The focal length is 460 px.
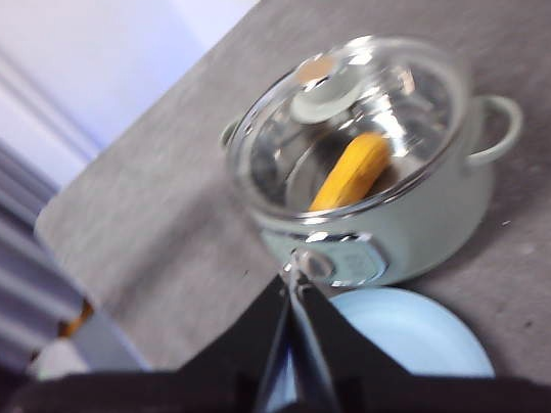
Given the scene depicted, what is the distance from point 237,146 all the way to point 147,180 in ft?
1.082

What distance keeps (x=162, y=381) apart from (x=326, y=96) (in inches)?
14.56

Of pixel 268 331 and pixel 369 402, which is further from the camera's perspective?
pixel 268 331

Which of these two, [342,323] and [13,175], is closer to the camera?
[342,323]

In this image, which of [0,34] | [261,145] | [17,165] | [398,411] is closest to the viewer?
[398,411]

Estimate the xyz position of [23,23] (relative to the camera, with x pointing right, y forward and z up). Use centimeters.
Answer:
(-69.0, 127.9, 50.3)

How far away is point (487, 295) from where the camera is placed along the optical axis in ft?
1.341

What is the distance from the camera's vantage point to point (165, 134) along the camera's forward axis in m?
0.832

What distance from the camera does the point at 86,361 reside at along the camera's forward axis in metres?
0.607

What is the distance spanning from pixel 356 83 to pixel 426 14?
381mm

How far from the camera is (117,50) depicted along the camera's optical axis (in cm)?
144.5

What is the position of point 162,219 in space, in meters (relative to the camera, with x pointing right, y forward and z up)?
(-0.167, 0.688, -0.019)

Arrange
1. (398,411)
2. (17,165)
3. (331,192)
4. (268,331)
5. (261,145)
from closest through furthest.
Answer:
(398,411)
(268,331)
(331,192)
(261,145)
(17,165)

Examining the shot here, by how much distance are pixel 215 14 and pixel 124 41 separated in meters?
0.301

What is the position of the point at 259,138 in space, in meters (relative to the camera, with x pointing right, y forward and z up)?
(-0.018, 0.496, 0.074)

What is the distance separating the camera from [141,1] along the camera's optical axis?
140.9 cm

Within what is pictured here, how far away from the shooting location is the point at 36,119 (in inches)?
55.17

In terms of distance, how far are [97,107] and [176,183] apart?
0.916 meters

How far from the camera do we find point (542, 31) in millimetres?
565

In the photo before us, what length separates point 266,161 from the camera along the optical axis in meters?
0.498

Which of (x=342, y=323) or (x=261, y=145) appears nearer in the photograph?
(x=342, y=323)

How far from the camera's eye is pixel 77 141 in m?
1.499

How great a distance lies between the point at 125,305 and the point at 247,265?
0.179 metres
